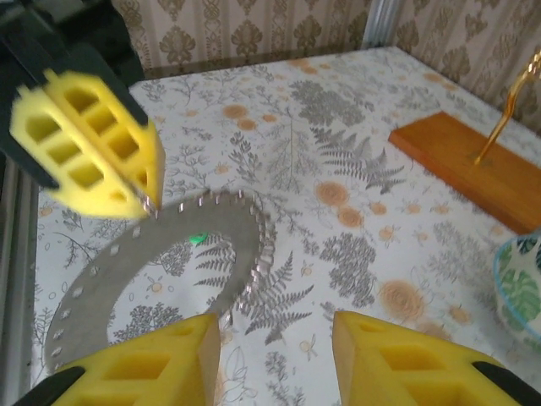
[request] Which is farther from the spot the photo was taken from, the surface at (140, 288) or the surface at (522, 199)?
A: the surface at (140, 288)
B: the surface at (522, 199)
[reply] B
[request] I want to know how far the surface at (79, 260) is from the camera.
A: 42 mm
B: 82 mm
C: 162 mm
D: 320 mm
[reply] D
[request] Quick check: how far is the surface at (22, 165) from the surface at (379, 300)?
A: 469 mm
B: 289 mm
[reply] B
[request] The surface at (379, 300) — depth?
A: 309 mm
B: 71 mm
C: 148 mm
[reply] A
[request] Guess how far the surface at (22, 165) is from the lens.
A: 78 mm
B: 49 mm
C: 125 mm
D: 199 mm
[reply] C
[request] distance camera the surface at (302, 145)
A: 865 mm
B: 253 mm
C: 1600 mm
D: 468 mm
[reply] D
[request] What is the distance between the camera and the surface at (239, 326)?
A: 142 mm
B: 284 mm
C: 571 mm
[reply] B
